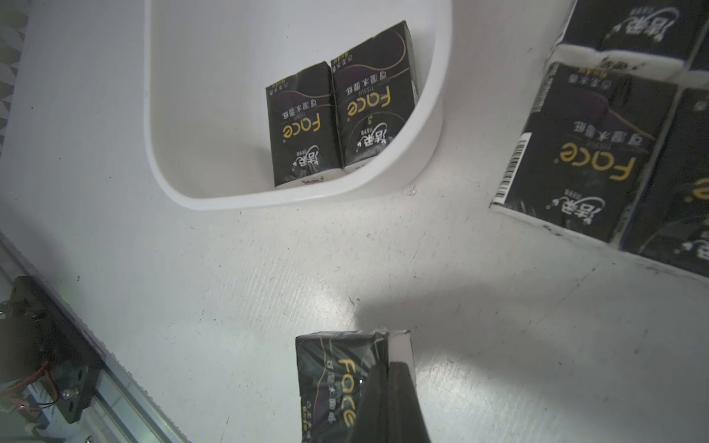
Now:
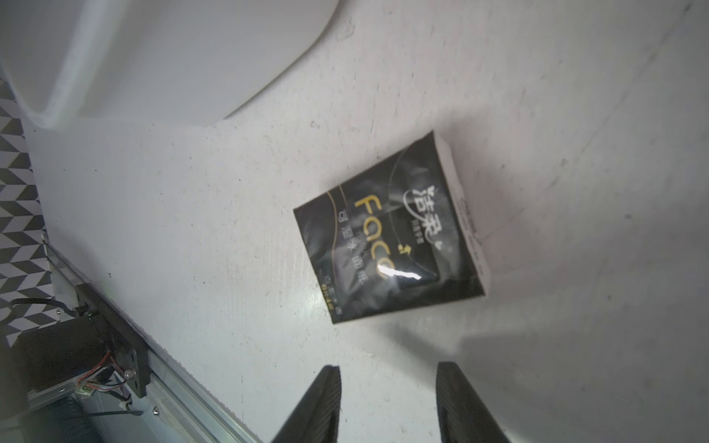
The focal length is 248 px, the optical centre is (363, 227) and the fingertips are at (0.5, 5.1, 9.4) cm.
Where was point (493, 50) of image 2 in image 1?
[501, 245]
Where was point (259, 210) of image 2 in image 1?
[300, 278]
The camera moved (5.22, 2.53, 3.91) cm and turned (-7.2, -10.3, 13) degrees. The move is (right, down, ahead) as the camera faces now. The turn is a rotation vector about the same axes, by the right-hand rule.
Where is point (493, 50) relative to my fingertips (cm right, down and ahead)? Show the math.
Match in image 1: (501, 245)
Lens distortion: small, but non-square pixels can throw off triangulation
Depth ≈ 7.6 cm
Right of the camera ≈ 3.9 cm
Down from the camera ≈ -5.1 cm
From the fingertips = (right, down, depth) - fingertips = (3.9, -5.1, 7.6) - (0.5, 5.1, 9.4) = (3.4, -10.2, -1.8) cm
Would closing now pinch that exact spot? no
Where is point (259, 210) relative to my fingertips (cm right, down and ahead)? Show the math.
Match in image 1: (300, 278)
Lens distortion: small
Corrected for the turn = (300, 278) rotated by (7.2, 10.3, -13) degrees = (355, 253)
Shift in x = 355 - 259 = 96 px
Pixels from centre = 355 - 363 = -8 px
Depth = (focal length × move right - pixels from centre × move ahead) / shift = (248 × 5.22 - (-8) × 3.91) / 96 = (1294.56 - (-31.28)) / 96 = 1325.84 / 96 = 13.8 cm
Right of the camera = (x - centre x) × depth / focal length = (259 - 363) × 13.8 / 248 = -5.8 cm
Down from the camera = (y - centre y) × depth / focal length = (210 - 227) × 13.8 / 248 = -0.9 cm
From the fingertips = (right, down, depth) - fingertips = (-5.8, -0.9, 13.8) - (0.5, 5.1, 9.4) = (-6.3, -6.0, 4.4) cm
Would closing now pinch that exact spot? no
